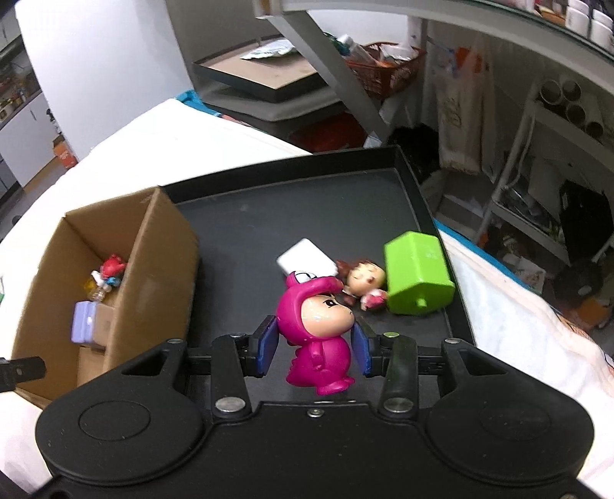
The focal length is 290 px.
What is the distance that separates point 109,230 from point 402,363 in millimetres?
282

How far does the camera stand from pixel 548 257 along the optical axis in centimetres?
48.3

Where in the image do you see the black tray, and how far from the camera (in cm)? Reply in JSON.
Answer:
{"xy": [307, 200], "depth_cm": 29.7}

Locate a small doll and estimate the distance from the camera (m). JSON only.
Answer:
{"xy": [365, 282], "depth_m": 0.210}

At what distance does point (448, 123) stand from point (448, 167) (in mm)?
96

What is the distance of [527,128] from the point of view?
35.1 cm

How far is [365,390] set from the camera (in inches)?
7.30

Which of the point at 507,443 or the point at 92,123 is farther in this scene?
the point at 92,123

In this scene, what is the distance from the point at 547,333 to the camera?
17.5cm

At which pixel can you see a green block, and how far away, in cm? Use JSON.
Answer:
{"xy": [416, 278], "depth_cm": 18.0}

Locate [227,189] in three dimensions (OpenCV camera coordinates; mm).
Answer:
(-102, -74, 315)

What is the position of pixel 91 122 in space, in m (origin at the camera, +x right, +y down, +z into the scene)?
(-1.150, -0.668, 1.013)

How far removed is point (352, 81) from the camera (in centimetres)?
43.0

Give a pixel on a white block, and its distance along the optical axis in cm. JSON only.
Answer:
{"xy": [305, 261], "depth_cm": 23.4}

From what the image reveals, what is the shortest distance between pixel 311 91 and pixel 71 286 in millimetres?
549

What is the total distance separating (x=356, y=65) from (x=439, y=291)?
0.429 metres

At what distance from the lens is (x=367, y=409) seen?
5.6cm

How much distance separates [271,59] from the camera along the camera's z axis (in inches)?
24.60

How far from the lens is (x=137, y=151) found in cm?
45.2

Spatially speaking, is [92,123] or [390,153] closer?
[390,153]

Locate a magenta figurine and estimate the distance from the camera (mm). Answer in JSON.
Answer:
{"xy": [317, 334], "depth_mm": 114}

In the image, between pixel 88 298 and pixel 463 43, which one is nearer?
pixel 88 298
